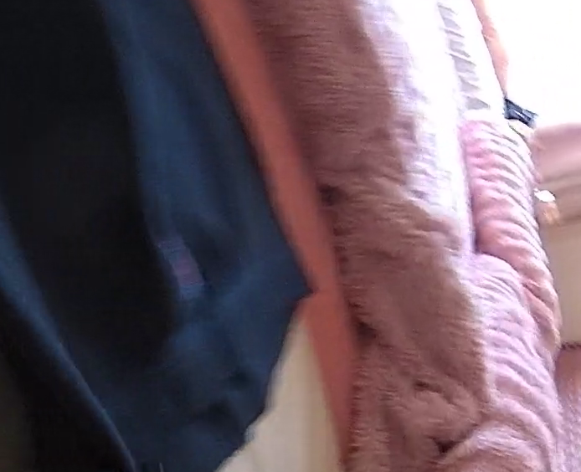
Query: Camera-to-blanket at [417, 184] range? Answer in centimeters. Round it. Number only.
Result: 55
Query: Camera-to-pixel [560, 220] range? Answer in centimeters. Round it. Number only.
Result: 223
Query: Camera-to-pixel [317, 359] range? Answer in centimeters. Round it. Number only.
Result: 48
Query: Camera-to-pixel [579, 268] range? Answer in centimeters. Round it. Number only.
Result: 225
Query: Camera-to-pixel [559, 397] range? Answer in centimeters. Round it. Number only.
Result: 203
